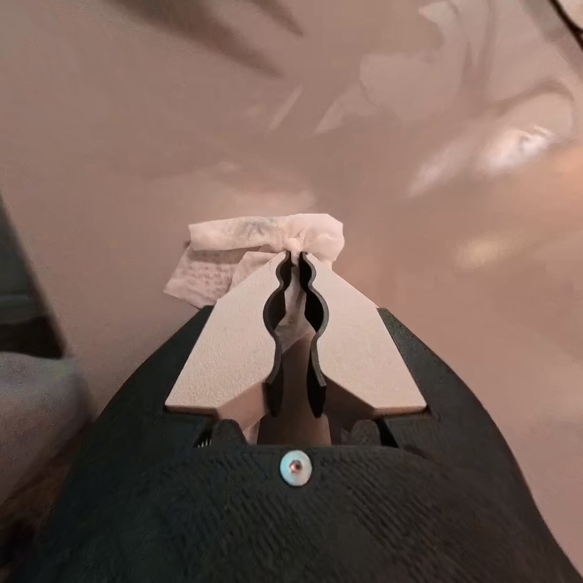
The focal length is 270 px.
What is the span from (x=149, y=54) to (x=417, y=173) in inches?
7.51

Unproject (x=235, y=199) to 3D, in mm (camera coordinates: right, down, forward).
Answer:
(-32, -53, 153)

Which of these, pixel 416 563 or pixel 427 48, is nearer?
pixel 416 563

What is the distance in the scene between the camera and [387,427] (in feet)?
0.201

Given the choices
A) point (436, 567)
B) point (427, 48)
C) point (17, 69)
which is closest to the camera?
point (436, 567)

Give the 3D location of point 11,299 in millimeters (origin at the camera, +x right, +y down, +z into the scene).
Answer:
(-300, 7, 295)

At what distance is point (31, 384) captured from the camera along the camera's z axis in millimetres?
299

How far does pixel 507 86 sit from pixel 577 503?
1.156 ft

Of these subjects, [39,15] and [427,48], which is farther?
[427,48]

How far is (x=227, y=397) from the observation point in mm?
67

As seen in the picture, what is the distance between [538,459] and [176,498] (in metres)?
0.241

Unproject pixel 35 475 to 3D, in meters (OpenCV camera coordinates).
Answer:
(-0.277, 0.198, 0.306)

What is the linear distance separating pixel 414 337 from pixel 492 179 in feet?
0.722

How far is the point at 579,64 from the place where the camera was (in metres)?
0.304

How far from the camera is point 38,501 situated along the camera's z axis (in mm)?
585

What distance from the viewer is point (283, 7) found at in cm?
19.1

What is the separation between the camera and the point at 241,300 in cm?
9.9

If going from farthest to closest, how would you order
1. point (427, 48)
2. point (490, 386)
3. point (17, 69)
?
point (427, 48) → point (490, 386) → point (17, 69)

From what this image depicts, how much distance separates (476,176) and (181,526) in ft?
0.904

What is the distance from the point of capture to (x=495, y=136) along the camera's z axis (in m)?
0.233

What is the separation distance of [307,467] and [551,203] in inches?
12.54

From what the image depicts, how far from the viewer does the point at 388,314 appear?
92 millimetres

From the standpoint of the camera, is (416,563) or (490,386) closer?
(416,563)
